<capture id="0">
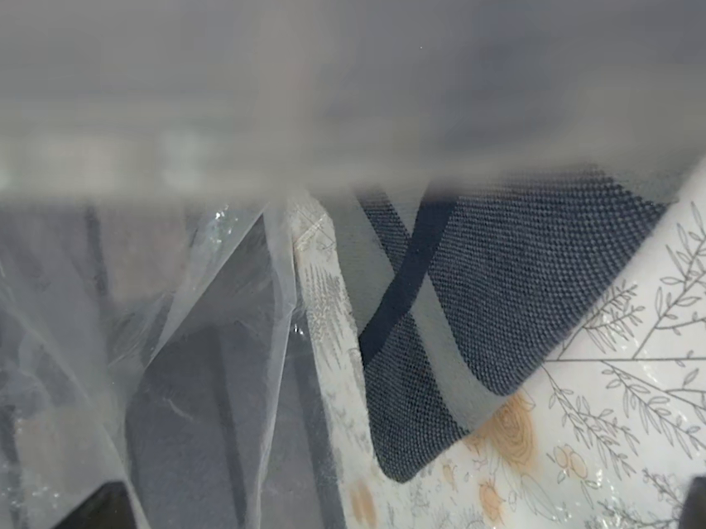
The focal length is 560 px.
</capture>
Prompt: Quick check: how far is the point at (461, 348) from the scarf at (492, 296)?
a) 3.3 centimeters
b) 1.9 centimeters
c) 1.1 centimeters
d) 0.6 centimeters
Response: a) 3.3 centimeters

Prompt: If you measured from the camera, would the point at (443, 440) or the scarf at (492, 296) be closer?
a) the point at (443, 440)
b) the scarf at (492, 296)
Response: b) the scarf at (492, 296)

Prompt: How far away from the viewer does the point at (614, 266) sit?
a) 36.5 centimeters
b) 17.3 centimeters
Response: b) 17.3 centimeters

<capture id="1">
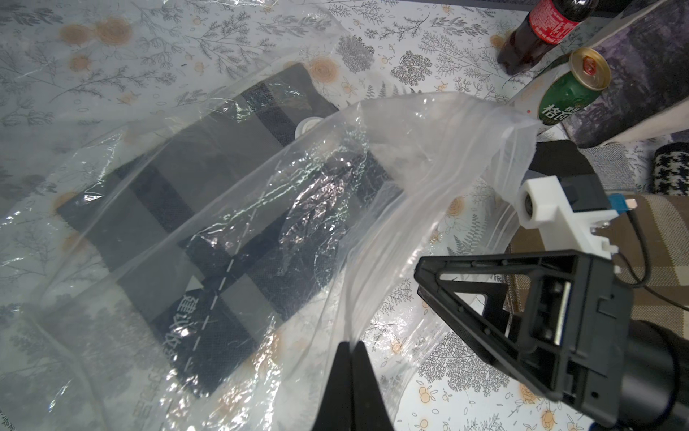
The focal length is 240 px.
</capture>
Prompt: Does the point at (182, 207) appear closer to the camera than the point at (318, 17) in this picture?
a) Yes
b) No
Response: a) Yes

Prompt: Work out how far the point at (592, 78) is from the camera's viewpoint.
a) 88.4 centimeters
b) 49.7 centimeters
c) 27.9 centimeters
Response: c) 27.9 centimeters

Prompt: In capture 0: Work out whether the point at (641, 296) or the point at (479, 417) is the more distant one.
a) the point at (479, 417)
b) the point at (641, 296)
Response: a) the point at (479, 417)

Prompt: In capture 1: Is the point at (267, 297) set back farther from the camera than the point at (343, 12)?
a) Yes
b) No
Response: b) No

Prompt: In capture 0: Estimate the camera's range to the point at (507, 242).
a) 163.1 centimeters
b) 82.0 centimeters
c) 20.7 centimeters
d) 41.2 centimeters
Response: c) 20.7 centimeters

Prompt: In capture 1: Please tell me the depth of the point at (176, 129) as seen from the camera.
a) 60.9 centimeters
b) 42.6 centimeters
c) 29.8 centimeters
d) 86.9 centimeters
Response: c) 29.8 centimeters

